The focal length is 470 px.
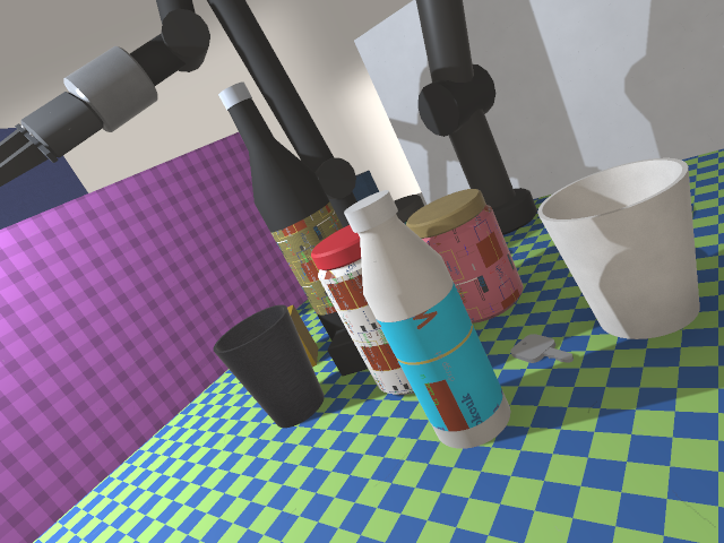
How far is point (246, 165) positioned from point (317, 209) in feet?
1.67

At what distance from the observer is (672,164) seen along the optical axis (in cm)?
30.7

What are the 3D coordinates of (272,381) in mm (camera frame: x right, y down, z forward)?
(-79, 96, 408)

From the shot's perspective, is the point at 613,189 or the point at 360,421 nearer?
the point at 613,189

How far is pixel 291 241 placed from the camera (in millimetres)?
505

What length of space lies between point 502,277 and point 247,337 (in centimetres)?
25.1

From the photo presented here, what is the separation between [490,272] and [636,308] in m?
0.13

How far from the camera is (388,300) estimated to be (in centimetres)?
27.3

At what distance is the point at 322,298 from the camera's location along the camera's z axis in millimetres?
525

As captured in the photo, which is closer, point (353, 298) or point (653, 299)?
point (653, 299)

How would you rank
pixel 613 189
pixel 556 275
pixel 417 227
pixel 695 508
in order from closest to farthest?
pixel 695 508
pixel 613 189
pixel 417 227
pixel 556 275

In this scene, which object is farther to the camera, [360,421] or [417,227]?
[417,227]

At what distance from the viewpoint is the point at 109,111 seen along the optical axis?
51.7 cm

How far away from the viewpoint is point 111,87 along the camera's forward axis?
1.676ft

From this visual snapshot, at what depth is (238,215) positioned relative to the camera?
917 millimetres

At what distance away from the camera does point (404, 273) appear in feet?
0.88

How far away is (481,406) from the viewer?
0.29 metres

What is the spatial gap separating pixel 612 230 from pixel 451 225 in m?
0.14

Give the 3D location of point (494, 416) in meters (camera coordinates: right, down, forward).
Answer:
(0.086, 0.094, 0.301)

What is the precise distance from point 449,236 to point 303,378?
0.599 ft

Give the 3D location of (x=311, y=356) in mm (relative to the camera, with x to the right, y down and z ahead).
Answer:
(-56, 95, 520)

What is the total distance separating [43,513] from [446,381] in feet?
2.08

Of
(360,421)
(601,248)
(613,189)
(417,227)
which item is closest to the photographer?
(601,248)
